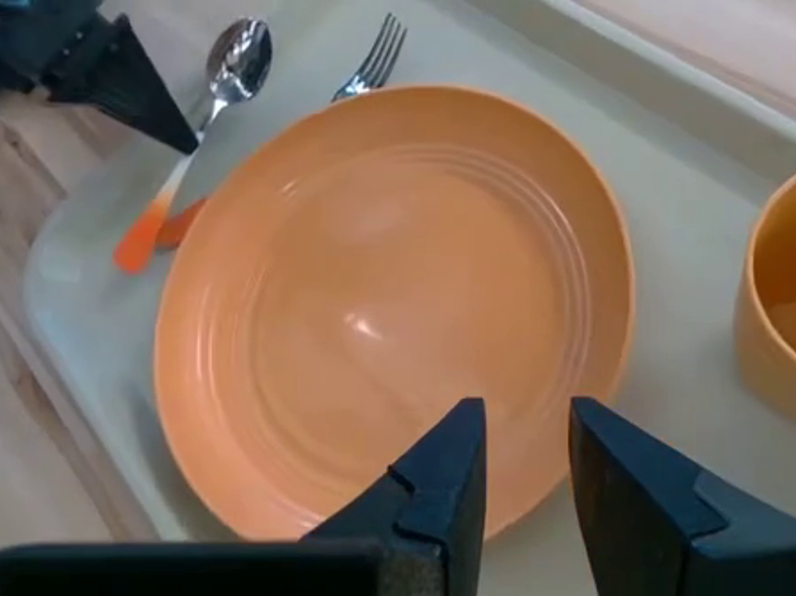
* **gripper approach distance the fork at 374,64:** 0.314m
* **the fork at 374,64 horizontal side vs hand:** left
